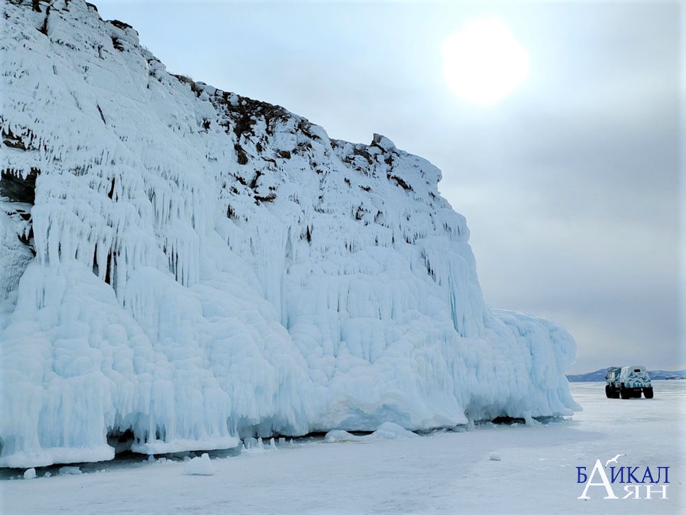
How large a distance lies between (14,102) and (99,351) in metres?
6.52

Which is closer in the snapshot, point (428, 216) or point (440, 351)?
point (440, 351)

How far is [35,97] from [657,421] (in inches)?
965

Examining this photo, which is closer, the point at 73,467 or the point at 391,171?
the point at 73,467

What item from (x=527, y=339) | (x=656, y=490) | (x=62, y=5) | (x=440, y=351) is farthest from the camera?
(x=527, y=339)

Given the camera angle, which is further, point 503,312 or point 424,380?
point 503,312

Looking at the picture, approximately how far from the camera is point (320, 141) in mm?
23484

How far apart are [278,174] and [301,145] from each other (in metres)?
2.12

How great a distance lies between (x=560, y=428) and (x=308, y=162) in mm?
14253

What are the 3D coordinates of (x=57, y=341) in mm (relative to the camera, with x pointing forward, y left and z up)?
(11453, 5977, -1758)

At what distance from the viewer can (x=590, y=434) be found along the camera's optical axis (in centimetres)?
1812

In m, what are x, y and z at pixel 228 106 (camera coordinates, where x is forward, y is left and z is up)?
(22.02, 4.62, 6.06)

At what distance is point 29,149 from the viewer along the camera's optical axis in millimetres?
13141

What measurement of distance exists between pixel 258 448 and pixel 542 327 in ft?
49.4

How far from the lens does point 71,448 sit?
427 inches

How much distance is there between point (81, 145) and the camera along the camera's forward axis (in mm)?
13914

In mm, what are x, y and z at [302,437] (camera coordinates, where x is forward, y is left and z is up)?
(17266, 1266, -5657)

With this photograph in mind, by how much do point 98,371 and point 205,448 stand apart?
3.09m

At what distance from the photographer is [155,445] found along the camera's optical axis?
12164 mm

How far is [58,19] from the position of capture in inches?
639

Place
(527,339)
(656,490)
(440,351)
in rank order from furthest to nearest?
(527,339), (440,351), (656,490)

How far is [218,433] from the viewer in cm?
1326

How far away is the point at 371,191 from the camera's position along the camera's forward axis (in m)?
23.8
